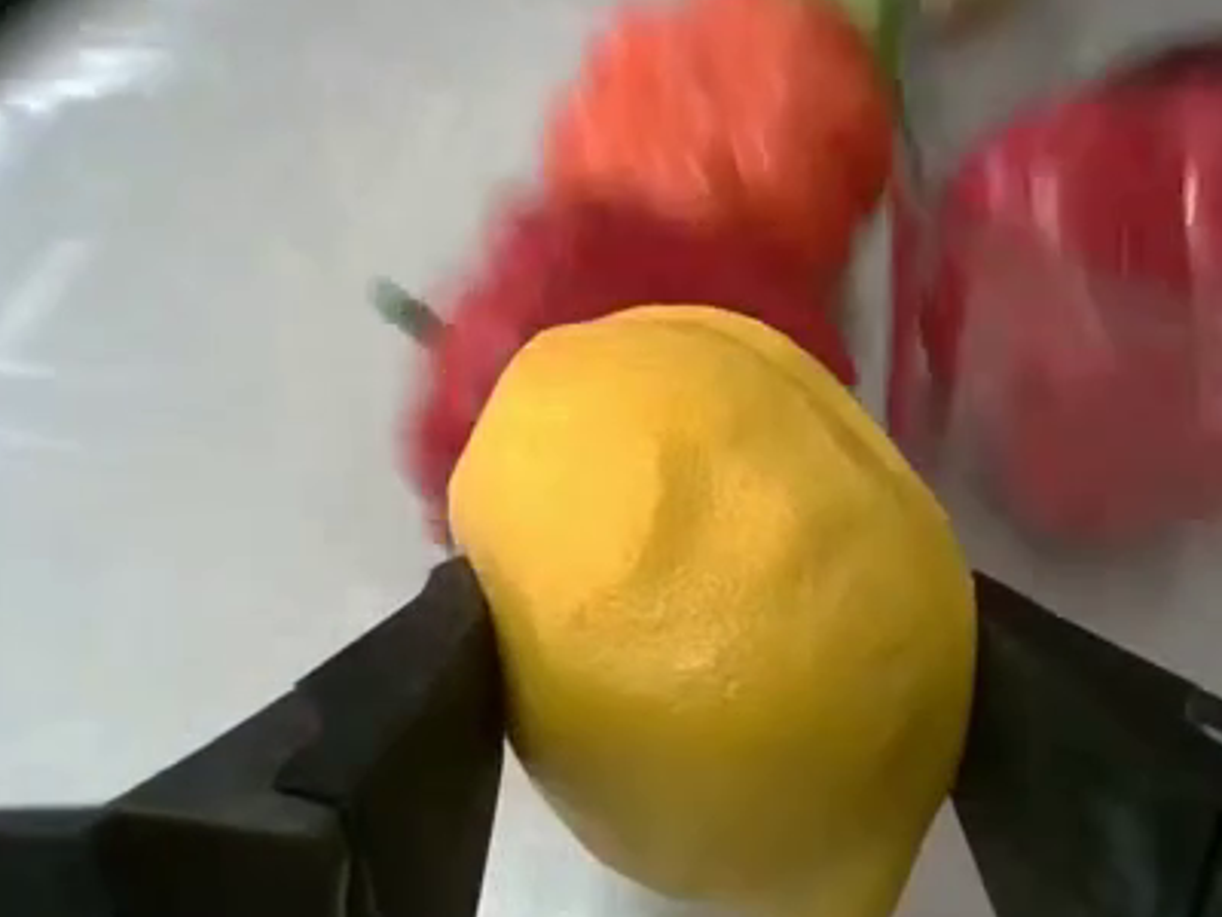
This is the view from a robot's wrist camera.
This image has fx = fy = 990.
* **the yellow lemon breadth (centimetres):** 5.2
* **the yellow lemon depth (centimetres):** 8.1
